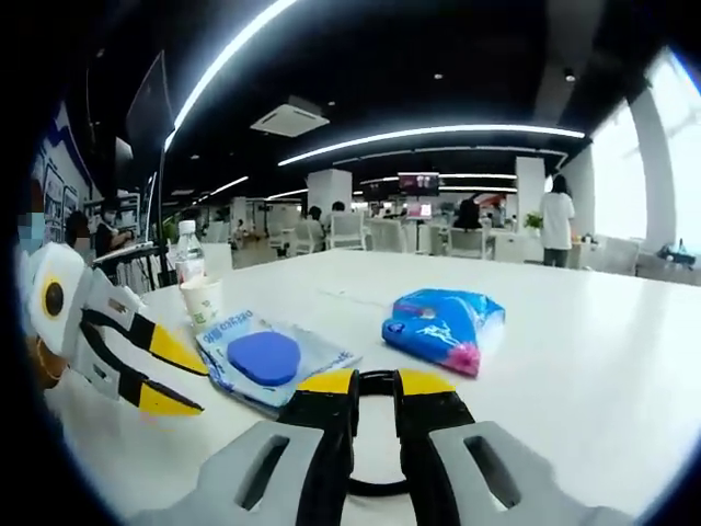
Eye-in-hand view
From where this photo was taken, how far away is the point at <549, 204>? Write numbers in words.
Seven feet
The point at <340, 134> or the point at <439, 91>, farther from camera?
The point at <340, 134>
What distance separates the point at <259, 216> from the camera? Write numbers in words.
Sixteen feet
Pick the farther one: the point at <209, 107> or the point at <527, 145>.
The point at <527, 145>
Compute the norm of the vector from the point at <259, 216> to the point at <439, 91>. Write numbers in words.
Fifteen feet
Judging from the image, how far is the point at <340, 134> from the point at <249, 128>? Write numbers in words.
Six feet
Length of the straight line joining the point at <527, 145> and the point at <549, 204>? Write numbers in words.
Eight feet
